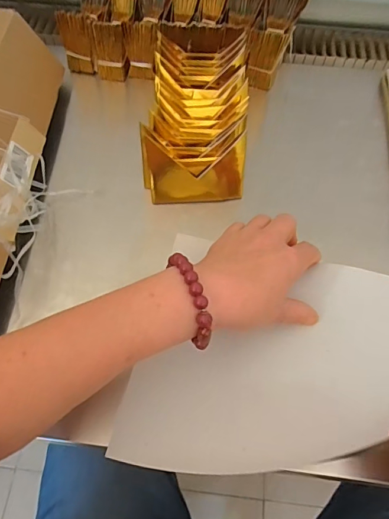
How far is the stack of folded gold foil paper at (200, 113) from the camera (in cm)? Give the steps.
Opposite edges: (194, 23), (189, 202)
True span ≈ 20.1 cm
Apparent span = √((194 − 189)² + (202 − 23)²) = 179 px
Focal length ≈ 420 px
Distance from the camera = focal length × true span ÷ apparent span = 420 × 20.1 ÷ 179 = 47.2 cm
